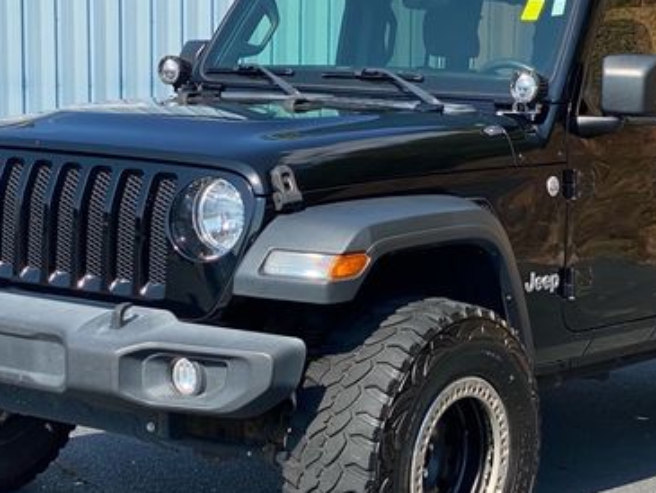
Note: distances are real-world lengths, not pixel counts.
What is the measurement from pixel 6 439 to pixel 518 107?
2132mm

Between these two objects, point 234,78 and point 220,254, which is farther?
point 234,78

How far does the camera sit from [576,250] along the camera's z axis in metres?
5.66

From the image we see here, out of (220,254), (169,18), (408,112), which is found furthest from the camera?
(169,18)

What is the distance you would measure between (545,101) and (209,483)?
1.92 m

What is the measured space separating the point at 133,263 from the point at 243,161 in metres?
0.46

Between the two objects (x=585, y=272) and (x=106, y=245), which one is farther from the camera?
(x=585, y=272)

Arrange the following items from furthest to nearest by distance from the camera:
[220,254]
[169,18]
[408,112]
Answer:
1. [169,18]
2. [408,112]
3. [220,254]

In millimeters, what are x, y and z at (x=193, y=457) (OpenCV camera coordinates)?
(-534, 837, 6633)

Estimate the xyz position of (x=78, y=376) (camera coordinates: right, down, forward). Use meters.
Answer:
(-0.68, 0.35, 4.57)

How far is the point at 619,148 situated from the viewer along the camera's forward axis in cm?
578

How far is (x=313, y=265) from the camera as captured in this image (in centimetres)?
446

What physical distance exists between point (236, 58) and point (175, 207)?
1.80 m

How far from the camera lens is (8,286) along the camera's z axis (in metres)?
5.12

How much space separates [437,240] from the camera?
482 cm

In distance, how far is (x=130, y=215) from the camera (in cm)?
481

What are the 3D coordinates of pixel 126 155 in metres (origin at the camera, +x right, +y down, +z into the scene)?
(-0.58, -0.26, 4.85)

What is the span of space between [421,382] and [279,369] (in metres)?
0.48

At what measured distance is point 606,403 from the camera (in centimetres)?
793

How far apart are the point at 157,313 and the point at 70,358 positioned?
0.26 m

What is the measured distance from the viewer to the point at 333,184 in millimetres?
4772

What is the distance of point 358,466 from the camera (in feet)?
14.8

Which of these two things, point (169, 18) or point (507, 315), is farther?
point (169, 18)
